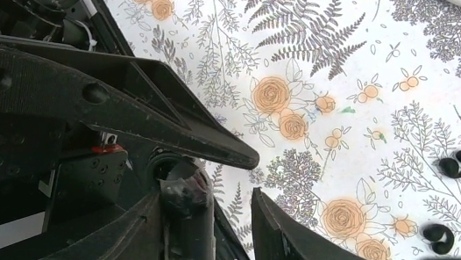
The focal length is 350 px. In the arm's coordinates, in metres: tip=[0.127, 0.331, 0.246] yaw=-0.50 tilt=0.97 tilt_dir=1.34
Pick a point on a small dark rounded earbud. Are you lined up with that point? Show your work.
Small dark rounded earbud: at (448, 164)
Going straight down, the gripper lands at: (206, 199)
Gap right in the image ≈ 0.141 m
Gap up in the image ≈ 0.017 m
Image right, in the arm's axes = (cos(yaw), sin(yaw)) = (cos(-0.50), sin(-0.50)) = (0.878, -0.479)
Image up, in the arm's axes = (-sin(yaw), cos(yaw)) = (0.479, 0.878)
Move = gap right × image right + gap up × image up = 0.141 × (0.878, -0.479) + 0.017 × (0.479, 0.878) = (0.132, -0.053) m
New position = tip + move = (0.127, 0.331) + (0.132, -0.053) = (0.259, 0.278) m
Distance to move = √(0.132² + (-0.053)²) = 0.142 m
Lined up (within 0.02 m)? 0.142 ≥ 0.02, so no
